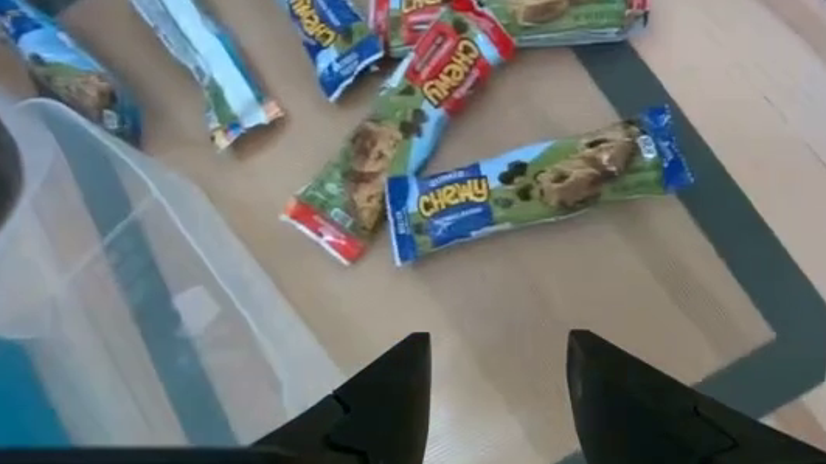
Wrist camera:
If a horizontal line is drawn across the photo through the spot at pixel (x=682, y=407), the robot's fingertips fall above it.
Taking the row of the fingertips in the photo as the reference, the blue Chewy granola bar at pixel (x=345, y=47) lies above it.
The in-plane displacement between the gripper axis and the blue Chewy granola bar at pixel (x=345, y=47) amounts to 6.8 cm to the left and 7.4 cm up.
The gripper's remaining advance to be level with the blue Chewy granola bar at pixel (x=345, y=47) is 18.2 cm.
